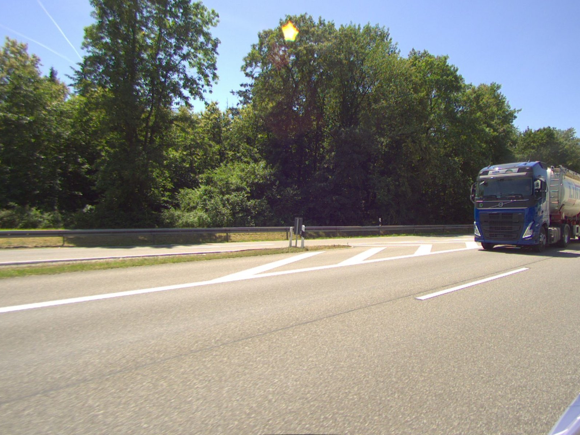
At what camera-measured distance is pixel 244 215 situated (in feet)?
99.3

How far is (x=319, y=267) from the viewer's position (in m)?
9.94

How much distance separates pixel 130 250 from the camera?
15.5 metres

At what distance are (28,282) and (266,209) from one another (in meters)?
23.6

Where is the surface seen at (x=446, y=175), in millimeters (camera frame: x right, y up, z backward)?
(18269, 4701, -41353)

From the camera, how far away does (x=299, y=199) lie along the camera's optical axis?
110 ft

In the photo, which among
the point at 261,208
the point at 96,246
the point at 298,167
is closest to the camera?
the point at 96,246

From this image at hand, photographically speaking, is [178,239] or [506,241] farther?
[178,239]

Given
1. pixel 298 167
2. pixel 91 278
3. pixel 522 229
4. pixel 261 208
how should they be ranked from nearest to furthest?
pixel 91 278, pixel 522 229, pixel 261 208, pixel 298 167

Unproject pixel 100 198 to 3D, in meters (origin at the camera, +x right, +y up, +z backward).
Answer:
(-15.13, 1.44, -29.47)

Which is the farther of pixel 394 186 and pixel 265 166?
pixel 265 166

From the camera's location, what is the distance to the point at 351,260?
37.4ft

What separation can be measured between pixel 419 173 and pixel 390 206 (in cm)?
675

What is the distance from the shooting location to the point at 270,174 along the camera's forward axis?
1308 inches

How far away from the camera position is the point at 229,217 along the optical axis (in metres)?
29.2

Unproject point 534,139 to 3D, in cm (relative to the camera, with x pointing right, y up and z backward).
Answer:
(4267, 1303, -6091)

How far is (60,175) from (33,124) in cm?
559

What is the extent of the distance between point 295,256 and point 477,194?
9.40 meters

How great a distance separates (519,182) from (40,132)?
38785mm

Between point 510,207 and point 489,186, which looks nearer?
point 510,207

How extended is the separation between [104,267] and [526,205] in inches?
599

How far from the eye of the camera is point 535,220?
13990mm

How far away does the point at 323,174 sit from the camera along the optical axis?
109 ft
